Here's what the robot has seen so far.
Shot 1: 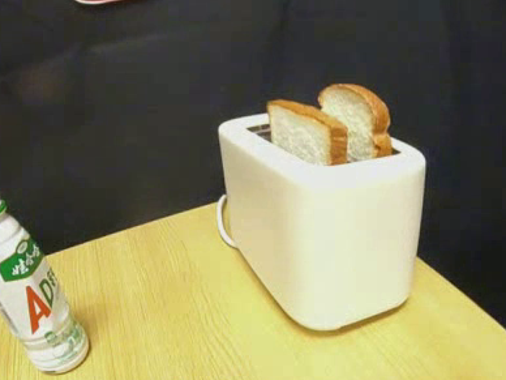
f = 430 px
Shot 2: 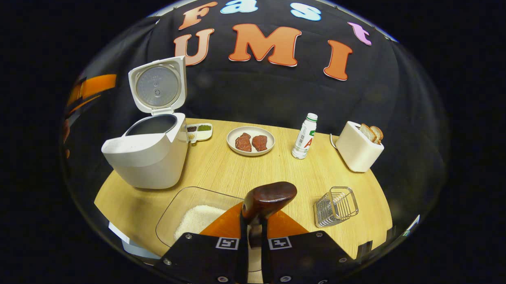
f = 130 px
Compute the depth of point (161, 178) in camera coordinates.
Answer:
Approximately 263mm.
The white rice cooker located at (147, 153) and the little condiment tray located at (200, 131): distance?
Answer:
Approximately 389mm.
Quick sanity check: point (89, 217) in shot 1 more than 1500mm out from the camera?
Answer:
No.
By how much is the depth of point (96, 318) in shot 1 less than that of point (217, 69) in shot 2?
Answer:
198mm.
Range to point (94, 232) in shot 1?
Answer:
Approximately 628mm.
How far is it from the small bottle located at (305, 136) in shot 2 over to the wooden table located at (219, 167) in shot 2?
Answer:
Approximately 321mm.
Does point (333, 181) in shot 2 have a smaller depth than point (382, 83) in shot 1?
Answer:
Yes.
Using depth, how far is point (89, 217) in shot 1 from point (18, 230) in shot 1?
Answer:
Approximately 326mm.
